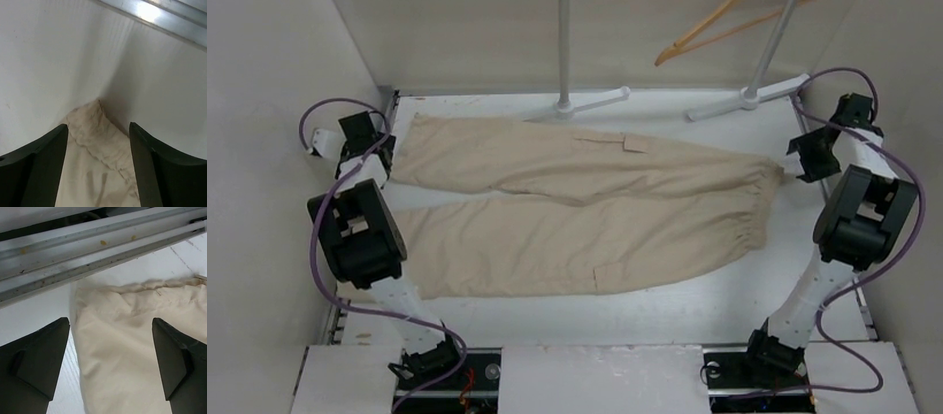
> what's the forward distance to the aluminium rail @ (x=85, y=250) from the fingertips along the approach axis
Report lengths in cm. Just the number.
12.8
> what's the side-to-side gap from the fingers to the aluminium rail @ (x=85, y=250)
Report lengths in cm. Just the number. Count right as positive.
-4.0
